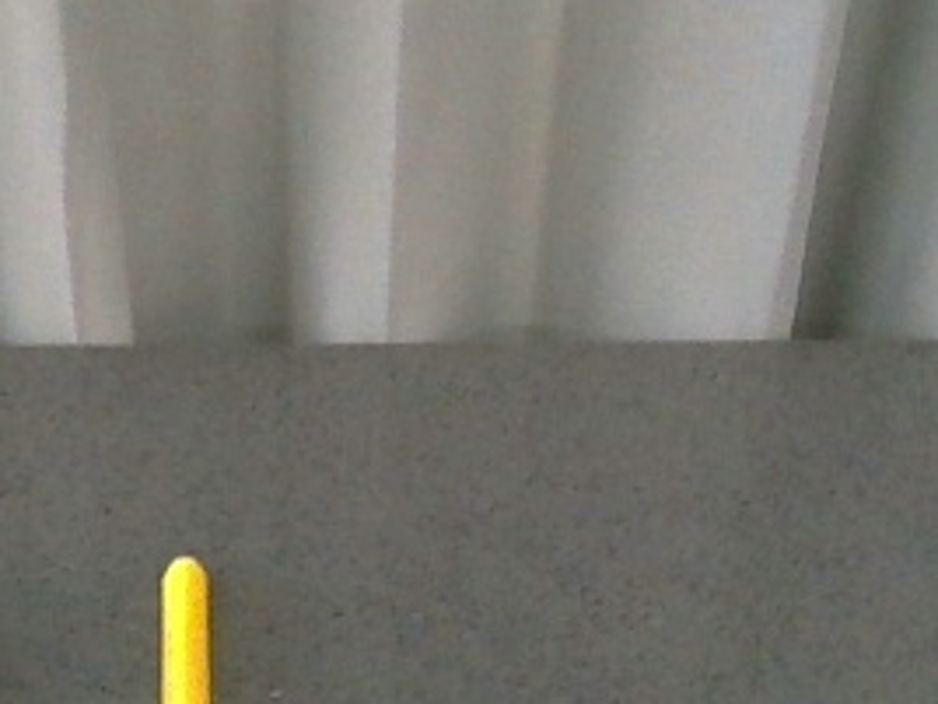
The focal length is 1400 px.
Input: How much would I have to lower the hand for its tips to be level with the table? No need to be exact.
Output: 0.29 metres
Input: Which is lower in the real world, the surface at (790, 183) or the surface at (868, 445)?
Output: the surface at (868, 445)
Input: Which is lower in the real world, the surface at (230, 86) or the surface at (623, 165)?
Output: the surface at (623, 165)
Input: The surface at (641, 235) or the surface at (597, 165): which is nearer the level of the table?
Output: the surface at (641, 235)
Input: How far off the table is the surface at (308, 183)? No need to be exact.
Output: 0.08 metres
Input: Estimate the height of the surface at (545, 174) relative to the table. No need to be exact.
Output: 0.07 metres
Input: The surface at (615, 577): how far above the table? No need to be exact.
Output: 0.00 metres
